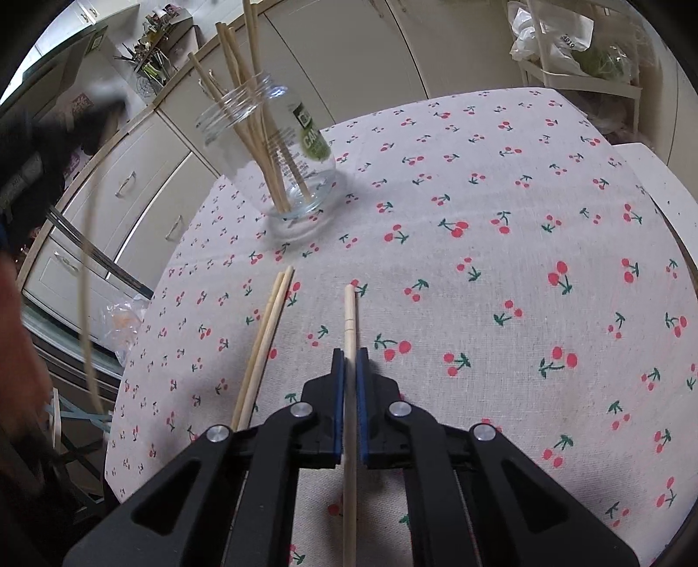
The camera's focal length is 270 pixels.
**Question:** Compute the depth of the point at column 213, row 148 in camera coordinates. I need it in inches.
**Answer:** 6.2 inches

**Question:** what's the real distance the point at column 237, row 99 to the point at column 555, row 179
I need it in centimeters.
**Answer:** 21.8 centimeters

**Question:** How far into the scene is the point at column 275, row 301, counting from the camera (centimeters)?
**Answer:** 17.5 centimeters

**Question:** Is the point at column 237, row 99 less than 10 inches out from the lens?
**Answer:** yes

